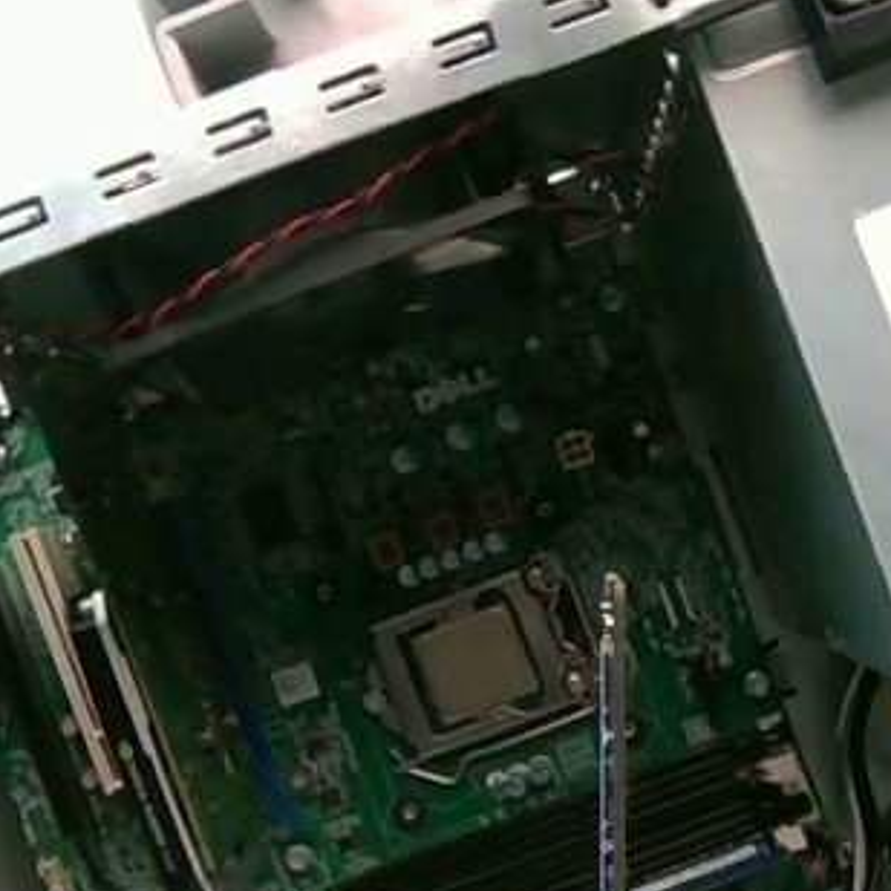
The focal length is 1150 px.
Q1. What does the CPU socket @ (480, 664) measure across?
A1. Just about 0.049 m.

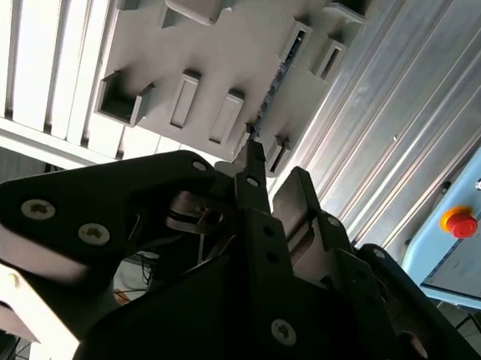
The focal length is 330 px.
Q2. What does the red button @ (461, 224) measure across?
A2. Just about 0.028 m.

